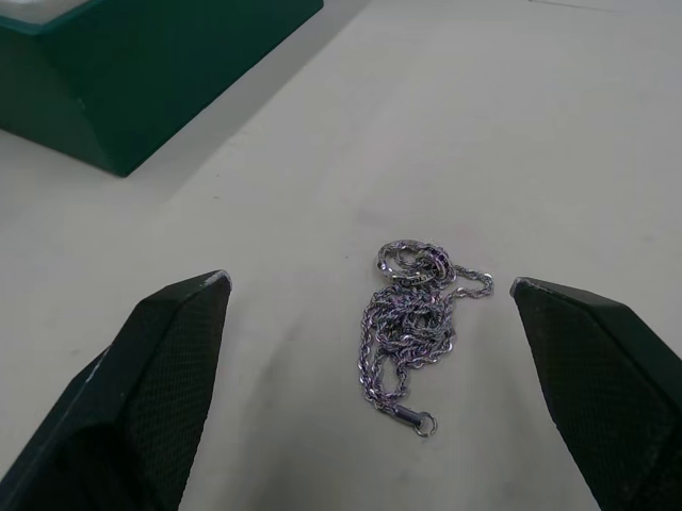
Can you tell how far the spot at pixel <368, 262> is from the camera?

13.2cm

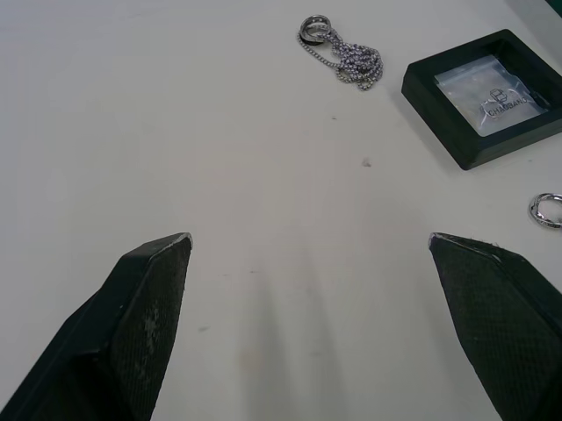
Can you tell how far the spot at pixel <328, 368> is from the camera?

15.2cm

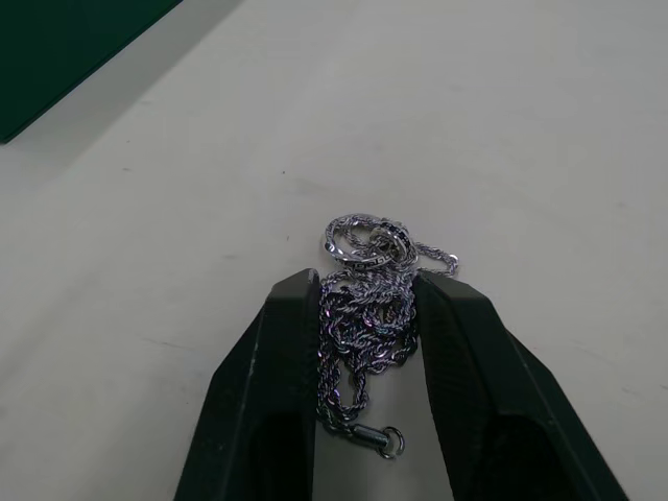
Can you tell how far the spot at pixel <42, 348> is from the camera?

9.6cm

